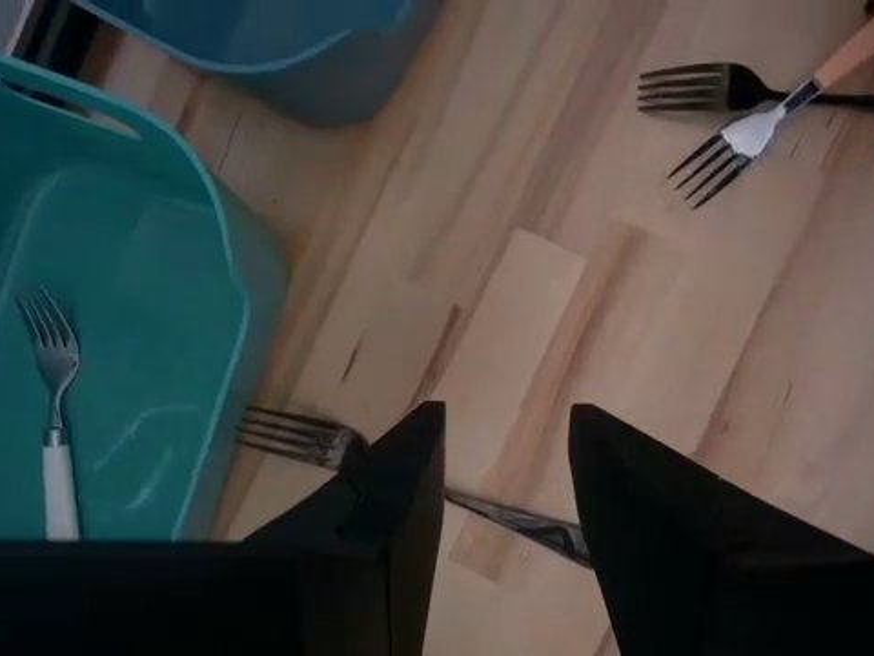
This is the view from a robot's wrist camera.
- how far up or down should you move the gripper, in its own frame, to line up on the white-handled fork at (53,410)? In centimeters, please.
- down 9.0cm
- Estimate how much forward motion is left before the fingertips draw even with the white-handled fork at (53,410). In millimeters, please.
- 182mm
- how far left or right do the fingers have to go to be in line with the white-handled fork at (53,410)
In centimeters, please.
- left 23.0cm
